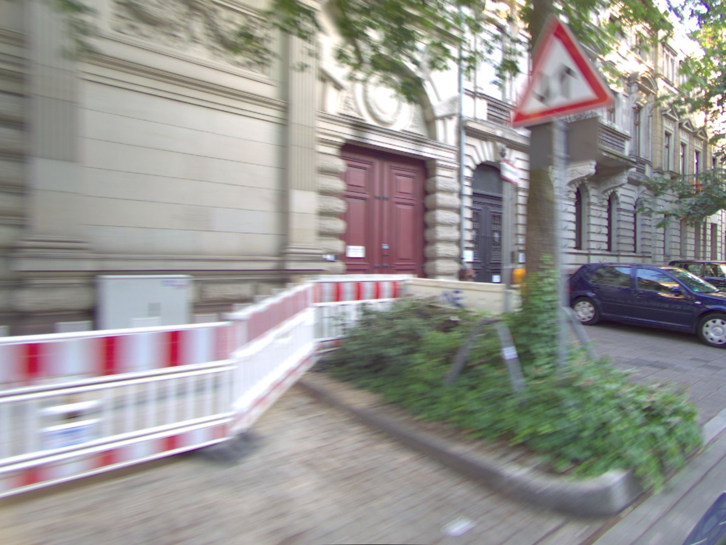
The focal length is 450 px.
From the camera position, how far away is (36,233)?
6.05 m

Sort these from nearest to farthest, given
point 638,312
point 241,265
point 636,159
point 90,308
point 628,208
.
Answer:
point 90,308 < point 241,265 < point 638,312 < point 636,159 < point 628,208

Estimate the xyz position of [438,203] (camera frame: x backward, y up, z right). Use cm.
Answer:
(-1095, 163, 186)

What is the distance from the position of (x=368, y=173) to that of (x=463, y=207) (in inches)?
113

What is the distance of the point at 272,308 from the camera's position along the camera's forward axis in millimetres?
4219

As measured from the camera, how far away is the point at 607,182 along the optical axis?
16174 millimetres

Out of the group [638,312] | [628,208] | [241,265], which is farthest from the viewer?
[628,208]

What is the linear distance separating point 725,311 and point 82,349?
34.6 ft

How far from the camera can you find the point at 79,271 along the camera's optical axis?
20.7 feet

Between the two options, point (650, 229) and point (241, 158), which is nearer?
point (241, 158)

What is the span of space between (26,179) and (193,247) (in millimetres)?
2322

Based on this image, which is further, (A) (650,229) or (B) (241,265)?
(A) (650,229)

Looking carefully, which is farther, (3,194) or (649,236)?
(649,236)

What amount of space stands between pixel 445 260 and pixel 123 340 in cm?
727

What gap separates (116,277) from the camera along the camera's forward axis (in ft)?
20.6

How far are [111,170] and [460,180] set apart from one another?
7.99 m

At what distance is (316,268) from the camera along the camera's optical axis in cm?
858

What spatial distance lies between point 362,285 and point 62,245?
406cm

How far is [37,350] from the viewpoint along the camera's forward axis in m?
5.98

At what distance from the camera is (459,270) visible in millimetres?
11672

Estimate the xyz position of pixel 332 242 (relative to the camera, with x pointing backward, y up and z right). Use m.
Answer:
(-9.02, 0.58, -0.59)

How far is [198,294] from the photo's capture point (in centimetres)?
760

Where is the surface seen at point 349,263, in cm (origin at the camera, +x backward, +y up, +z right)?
(-989, 19, -28)
